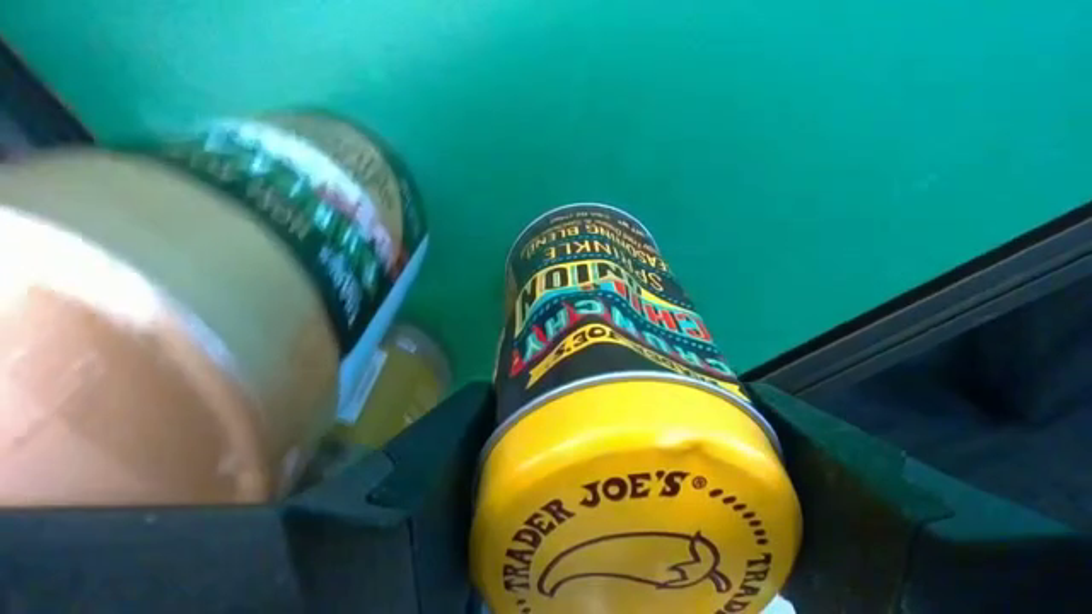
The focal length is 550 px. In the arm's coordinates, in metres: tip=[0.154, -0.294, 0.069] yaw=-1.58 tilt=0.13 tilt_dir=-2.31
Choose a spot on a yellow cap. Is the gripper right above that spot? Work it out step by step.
Yellow cap: at (635, 521)
Going straight down, the gripper lands at: (602, 408)
Gap right in the image ~ -0.003 m
Gap up in the image ~ 0.010 m, ignoring height (the point only appears below the landing spot because of the viewpoint)
Image right, in the arm's axes = (cos(yaw), sin(yaw)) = (cos(-1.58), sin(-1.58)) = (-0.009, -1.000)
Image up, in the arm's axes = (-sin(yaw), cos(yaw)) = (1.000, -0.009)
Move = gap right * image right + gap up * image up = -0.003 * (-0.009, -1.000) + 0.010 * (1.000, -0.009) = (0.010, 0.003) m
Goal = tip + move = (0.154, -0.294) + (0.010, 0.003) = (0.164, -0.291) m
Length of the move = sqrt(0.010**2 + 0.003**2) = 0.010 m
Lined up (within 0.02 m)? 0.010 < 0.02, so yes
